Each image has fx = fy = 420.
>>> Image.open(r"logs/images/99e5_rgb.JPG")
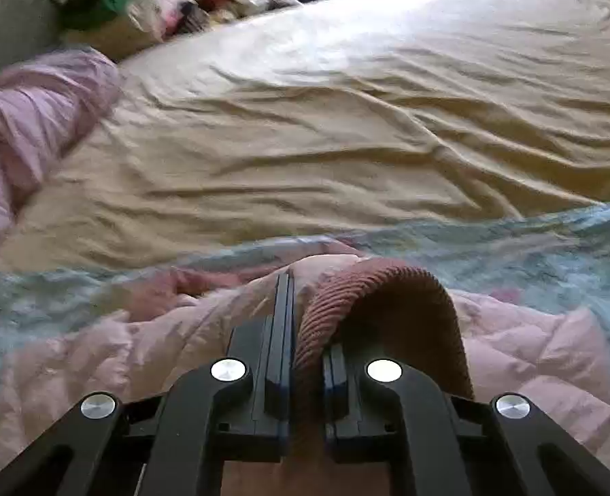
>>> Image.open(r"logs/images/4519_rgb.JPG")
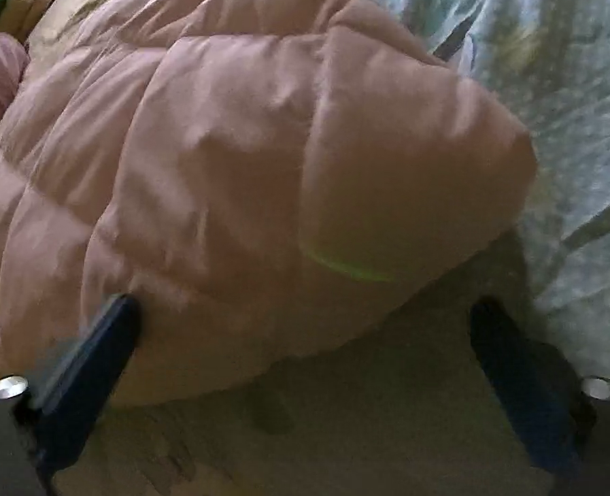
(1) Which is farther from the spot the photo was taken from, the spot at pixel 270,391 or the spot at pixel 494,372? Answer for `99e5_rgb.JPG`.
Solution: The spot at pixel 494,372
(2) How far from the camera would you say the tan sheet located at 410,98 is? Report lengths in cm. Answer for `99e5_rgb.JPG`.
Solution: 58.4 centimetres
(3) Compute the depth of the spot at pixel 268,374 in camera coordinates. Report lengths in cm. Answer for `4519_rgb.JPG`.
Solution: 16.5 centimetres
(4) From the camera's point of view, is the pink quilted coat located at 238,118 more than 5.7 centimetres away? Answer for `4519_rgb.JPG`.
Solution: Yes
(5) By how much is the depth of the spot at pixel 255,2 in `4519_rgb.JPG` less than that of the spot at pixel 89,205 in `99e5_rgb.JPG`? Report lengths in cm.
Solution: 56.4 centimetres
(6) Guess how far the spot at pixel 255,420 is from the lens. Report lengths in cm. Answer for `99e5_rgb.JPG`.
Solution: 7.3 centimetres
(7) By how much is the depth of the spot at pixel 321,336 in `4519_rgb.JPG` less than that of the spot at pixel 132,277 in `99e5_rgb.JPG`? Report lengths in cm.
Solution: 35.1 centimetres
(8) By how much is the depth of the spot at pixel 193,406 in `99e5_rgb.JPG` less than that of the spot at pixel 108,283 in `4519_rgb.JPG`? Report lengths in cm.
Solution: 4.1 centimetres
